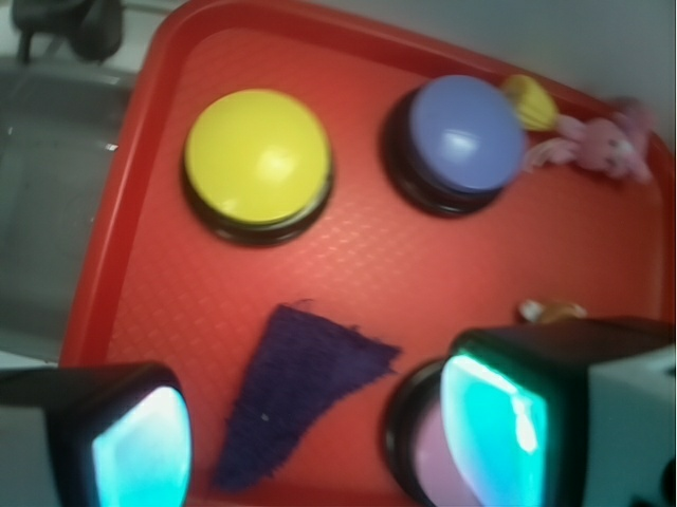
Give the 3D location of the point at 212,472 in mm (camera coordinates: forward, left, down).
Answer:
(180, 58, 114)

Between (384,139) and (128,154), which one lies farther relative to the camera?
(384,139)

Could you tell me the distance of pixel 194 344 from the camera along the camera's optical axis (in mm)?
190

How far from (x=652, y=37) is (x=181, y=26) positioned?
0.286m

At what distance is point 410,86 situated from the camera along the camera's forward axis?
0.231 metres

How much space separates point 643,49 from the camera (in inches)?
7.30

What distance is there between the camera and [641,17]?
0.552 ft

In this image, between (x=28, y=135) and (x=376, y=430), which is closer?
(x=376, y=430)

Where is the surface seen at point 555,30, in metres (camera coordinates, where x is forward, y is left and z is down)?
(0.195, -0.144, -0.140)

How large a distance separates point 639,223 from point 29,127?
1.516 ft

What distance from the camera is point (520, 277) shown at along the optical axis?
8.81 inches

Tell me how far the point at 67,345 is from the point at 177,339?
55 millimetres

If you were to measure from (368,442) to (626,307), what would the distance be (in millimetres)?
211

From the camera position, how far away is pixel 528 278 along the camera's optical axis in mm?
225

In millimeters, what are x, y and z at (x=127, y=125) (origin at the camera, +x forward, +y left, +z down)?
(188, 108, -75)

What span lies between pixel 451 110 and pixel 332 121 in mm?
71

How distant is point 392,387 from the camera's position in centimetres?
20.2

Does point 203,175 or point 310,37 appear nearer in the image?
point 203,175

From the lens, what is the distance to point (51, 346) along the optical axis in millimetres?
208

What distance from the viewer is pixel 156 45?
0.198 meters

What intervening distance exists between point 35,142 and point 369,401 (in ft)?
0.951
